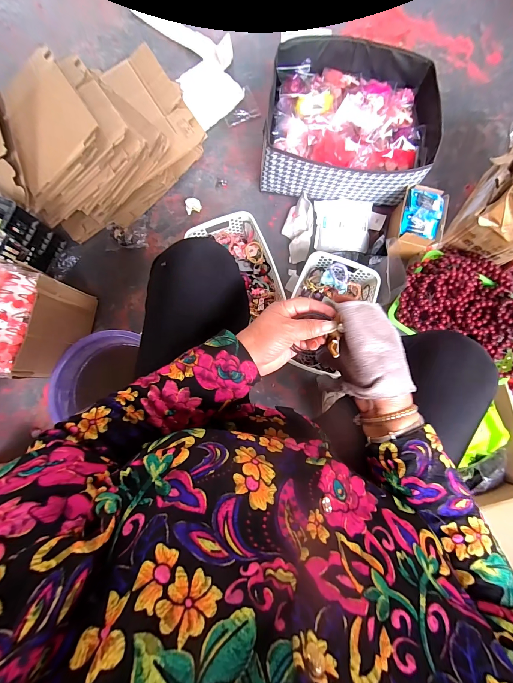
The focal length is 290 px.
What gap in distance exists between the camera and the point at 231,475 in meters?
0.214

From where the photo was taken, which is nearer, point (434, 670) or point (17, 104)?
point (434, 670)

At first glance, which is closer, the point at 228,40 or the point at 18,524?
the point at 18,524

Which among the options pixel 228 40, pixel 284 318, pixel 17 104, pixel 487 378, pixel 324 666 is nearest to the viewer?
pixel 324 666

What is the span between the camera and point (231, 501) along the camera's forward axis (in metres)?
0.200

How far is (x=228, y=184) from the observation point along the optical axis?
867 millimetres

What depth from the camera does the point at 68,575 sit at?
12.8 centimetres

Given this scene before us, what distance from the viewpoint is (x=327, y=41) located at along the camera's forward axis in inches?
29.23

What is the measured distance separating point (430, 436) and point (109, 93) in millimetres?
1107

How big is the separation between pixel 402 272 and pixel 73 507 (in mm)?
790

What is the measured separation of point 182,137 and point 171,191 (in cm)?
14.1

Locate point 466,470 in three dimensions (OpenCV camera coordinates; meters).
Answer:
(0.502, 0.310, 0.692)

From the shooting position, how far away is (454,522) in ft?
0.896

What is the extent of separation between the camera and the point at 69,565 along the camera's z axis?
13.1cm

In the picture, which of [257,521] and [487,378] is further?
[487,378]

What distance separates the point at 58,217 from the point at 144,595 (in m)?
0.901

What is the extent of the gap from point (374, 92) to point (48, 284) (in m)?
0.952

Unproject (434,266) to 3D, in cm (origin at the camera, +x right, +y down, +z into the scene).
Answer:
(45.0, -19.1, 73.3)

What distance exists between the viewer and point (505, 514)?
708 millimetres

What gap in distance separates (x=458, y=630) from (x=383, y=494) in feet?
0.304

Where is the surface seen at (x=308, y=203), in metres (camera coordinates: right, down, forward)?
(0.147, -0.390, 0.818)

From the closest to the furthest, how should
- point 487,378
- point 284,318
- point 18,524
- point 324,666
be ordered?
point 324,666, point 18,524, point 284,318, point 487,378

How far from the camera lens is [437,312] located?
2.356 feet
